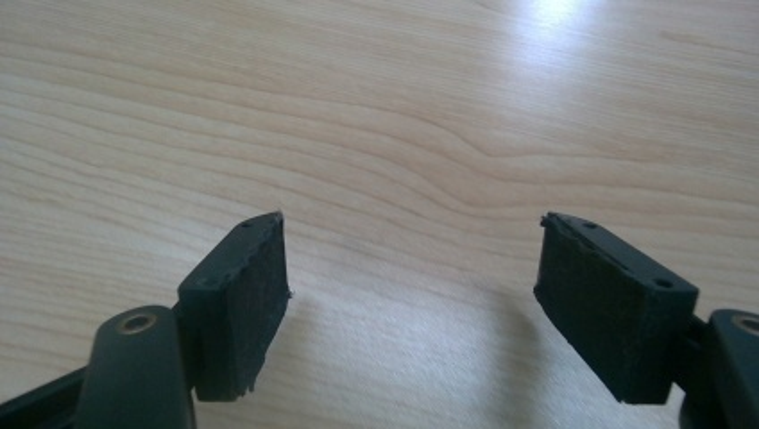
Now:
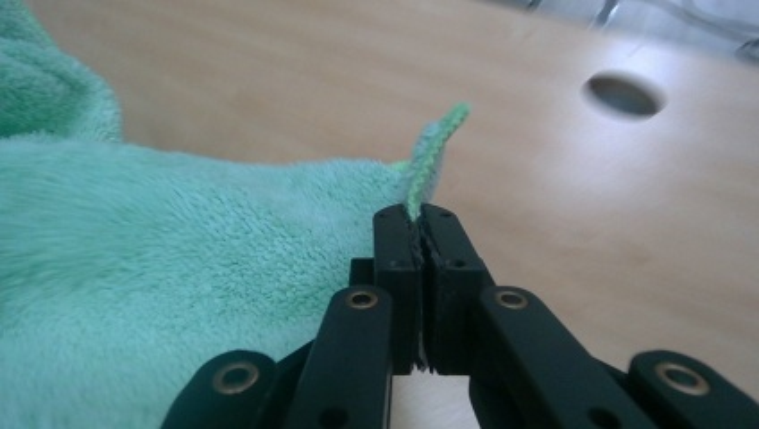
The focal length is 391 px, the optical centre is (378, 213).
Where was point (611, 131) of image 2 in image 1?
out of view
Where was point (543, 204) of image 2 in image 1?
out of view
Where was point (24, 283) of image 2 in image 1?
out of view
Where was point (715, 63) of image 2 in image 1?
out of view
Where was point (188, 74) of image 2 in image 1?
out of view
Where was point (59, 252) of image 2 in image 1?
out of view
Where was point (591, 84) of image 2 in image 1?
out of view
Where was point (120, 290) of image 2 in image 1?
out of view
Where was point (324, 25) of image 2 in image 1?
out of view
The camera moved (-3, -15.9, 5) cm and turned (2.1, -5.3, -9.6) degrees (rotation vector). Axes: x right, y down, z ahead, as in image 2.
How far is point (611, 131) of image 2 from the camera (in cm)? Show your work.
In image 1: out of view, so can't triangulate
Depth by eye ≈ 24.3 cm
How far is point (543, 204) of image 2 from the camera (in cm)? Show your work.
In image 1: out of view, so can't triangulate
Depth by eye ≈ 20.6 cm
